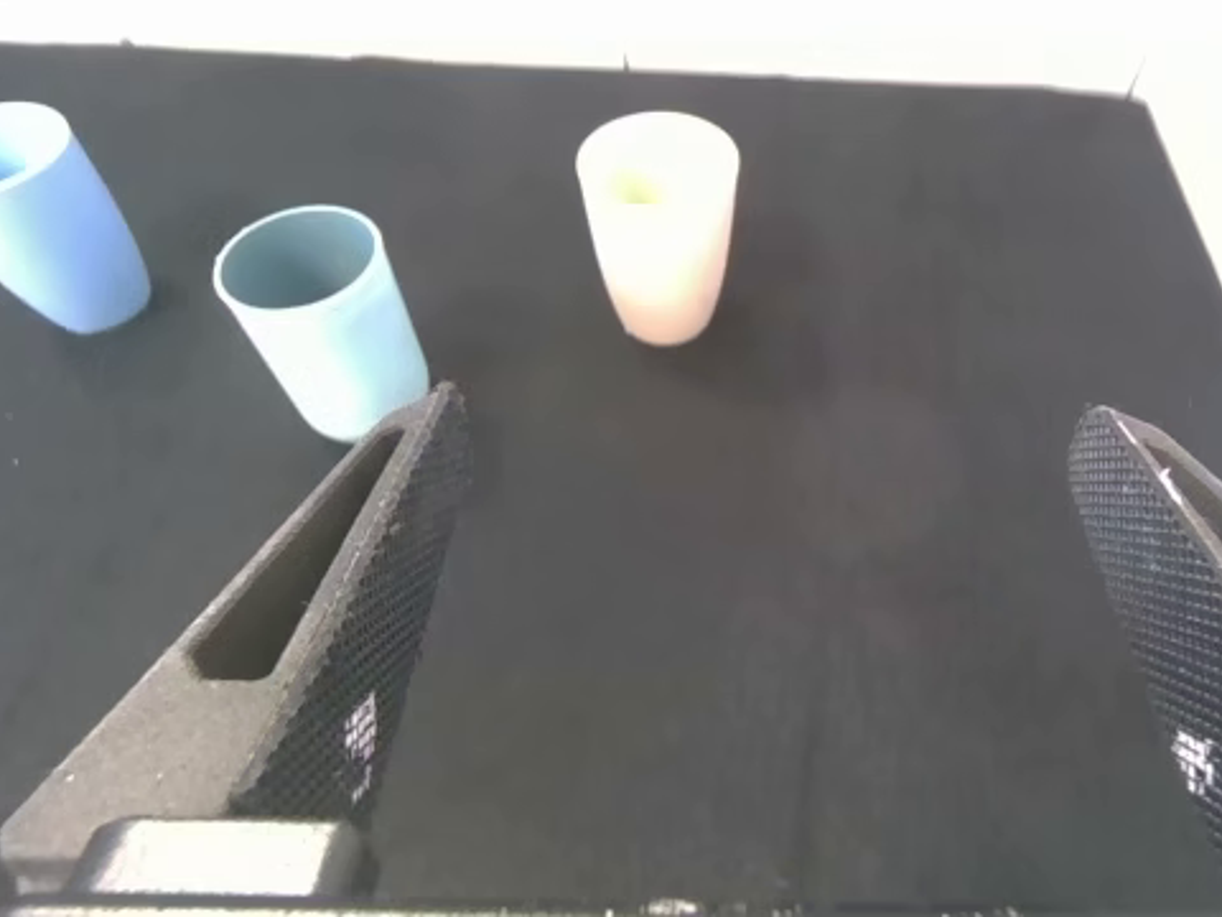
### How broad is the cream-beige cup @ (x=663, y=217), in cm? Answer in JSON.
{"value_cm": 7.1}

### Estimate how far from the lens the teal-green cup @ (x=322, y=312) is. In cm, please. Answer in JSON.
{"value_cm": 35.1}

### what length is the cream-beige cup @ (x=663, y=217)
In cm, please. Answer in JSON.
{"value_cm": 12.1}

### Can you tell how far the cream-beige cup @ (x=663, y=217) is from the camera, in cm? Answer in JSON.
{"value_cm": 38.8}

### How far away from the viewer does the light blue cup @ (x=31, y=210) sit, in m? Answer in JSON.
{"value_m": 0.406}

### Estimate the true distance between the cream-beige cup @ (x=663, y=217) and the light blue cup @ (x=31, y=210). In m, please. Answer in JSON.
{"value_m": 0.315}

